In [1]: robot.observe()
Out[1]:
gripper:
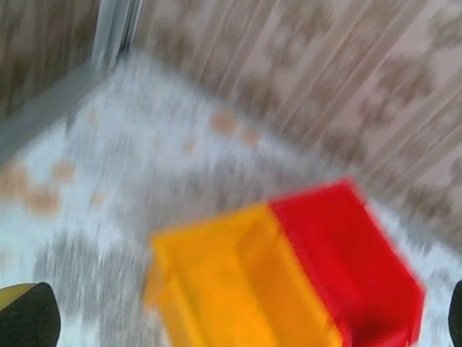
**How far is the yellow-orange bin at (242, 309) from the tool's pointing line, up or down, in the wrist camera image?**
Down by 25.3 cm

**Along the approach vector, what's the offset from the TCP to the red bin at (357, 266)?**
29.9 cm

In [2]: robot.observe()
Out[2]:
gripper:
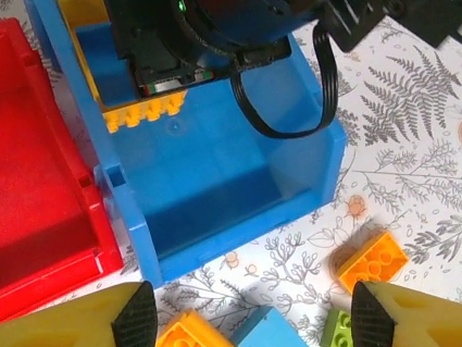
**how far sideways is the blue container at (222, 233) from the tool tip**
Left by 1.9 cm

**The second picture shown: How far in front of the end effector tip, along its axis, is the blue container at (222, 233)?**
17.1 cm

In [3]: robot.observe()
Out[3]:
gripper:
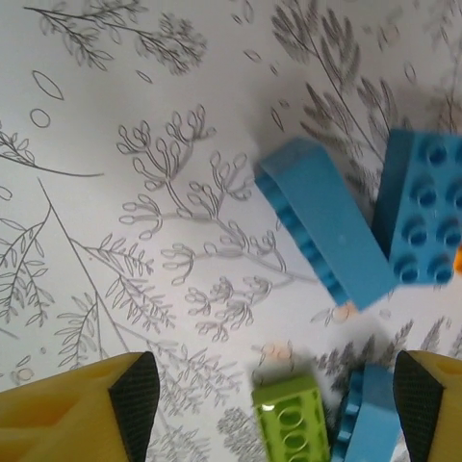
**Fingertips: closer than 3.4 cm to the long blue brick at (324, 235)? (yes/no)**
No

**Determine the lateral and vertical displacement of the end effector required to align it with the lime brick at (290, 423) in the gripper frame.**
Right by 0.8 cm and down by 9.0 cm

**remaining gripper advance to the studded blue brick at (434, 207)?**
6.7 cm

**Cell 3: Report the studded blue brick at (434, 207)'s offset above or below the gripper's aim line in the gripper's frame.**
Up by 1.6 cm

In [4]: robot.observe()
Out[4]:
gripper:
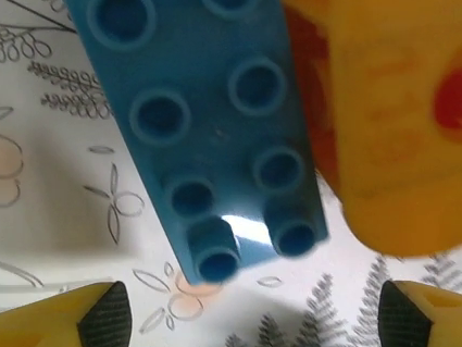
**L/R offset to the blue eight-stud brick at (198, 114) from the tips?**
Left by 1.0 cm

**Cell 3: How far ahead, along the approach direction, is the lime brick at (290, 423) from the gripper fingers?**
5.2 cm

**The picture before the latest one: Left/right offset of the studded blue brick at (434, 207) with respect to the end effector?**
Right by 6.3 cm

